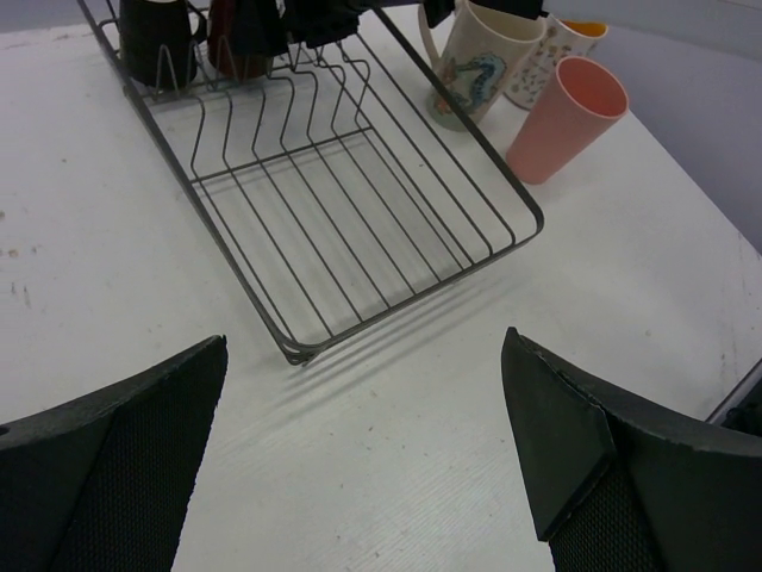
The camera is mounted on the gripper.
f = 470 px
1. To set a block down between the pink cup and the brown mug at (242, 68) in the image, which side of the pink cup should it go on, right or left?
Left.
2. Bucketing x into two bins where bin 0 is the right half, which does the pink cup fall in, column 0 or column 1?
Column 0.
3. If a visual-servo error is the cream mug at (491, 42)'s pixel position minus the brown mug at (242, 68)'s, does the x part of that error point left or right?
Right.
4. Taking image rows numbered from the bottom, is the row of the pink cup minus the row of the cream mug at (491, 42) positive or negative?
Negative.
